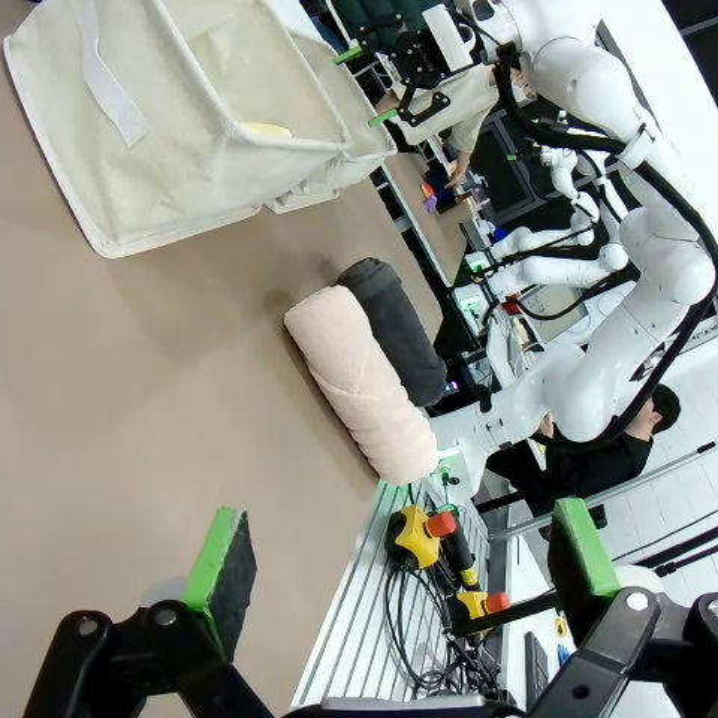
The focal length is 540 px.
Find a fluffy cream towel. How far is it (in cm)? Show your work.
Position in the image: (353, 373)
Edges: (311, 297), (417, 479)
Apparent span = sqrt((417 - 311)**2 + (479 - 297)**2) = 211 px
Real span ~ 21.4 cm
Distance = focal length * real span / apparent span = 540 * 21.4 / 211 = 54.8 cm
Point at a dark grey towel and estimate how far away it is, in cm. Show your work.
Position in the image: (370, 277)
Edges: (357, 262), (440, 397)
Apparent span = sqrt((440 - 357)**2 + (397 - 262)**2) = 158 px
Real span ~ 20.6 cm
Distance = focal length * real span / apparent span = 540 * 20.6 / 158 = 70.4 cm
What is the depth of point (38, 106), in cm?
29.8
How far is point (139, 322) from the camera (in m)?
0.35
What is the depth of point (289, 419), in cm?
47.3
